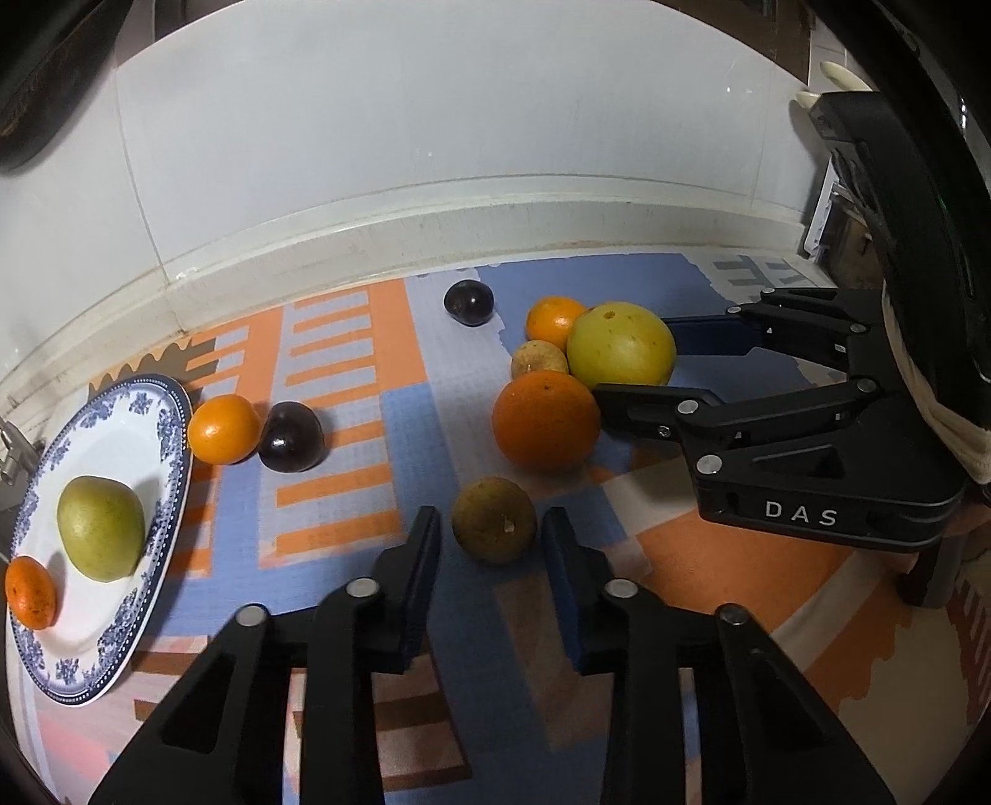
Prompt: Which is farther from the spot the photo was taken from, the small brown round fruit at pixel (493, 518) or the dark plum at pixel (290, 445)?
Response: The dark plum

Prompt: How far does the dark plum at pixel (290, 445) sit from the small brown round fruit at pixel (493, 518)?
Response: 86 mm

Prompt: open gripper how much for the small brown round fruit at pixel (493, 518)?
Response: 27 mm

